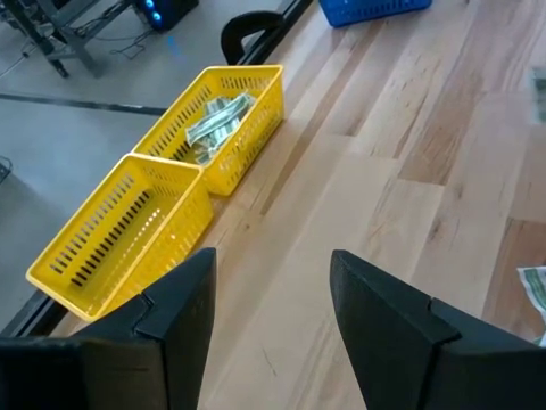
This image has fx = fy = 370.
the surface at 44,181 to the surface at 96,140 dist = 0.4m.
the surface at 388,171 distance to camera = 0.3m.
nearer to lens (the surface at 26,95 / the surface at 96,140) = The surface at 96,140.
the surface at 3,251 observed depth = 1.9m.
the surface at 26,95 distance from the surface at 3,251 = 2.2m.
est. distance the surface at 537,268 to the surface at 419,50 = 0.3m.
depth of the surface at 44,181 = 2.3m.
